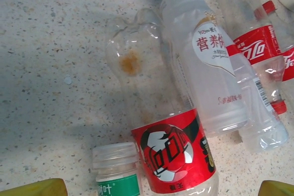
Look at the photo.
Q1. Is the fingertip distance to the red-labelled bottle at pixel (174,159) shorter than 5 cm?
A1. No.

